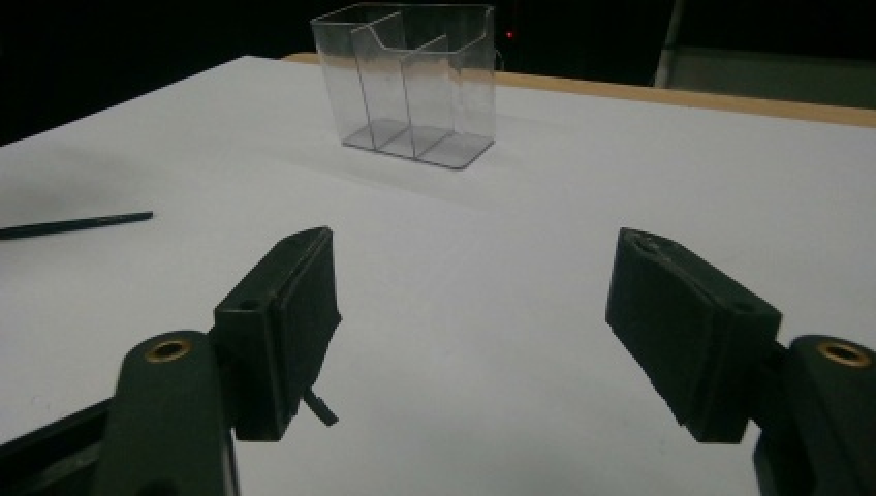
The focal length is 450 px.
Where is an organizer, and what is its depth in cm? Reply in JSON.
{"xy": [405, 54], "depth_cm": 30.2}
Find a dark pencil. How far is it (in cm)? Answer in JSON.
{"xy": [34, 230], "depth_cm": 32.5}
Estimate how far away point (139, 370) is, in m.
0.063
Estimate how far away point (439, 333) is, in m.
0.218
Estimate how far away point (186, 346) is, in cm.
6.9
